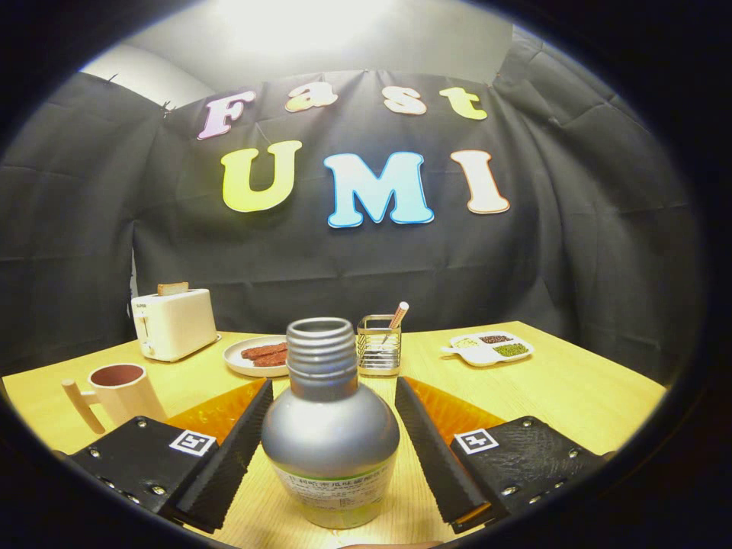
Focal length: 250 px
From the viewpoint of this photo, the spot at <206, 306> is 21.3 in away.
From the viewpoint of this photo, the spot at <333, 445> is 2.9 in away.
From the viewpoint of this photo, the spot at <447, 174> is 29.3 in away.
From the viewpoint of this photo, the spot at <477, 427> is 3.2 in away.
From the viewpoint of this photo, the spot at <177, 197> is 29.4 in away.
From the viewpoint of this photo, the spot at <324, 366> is 3.3 in away.
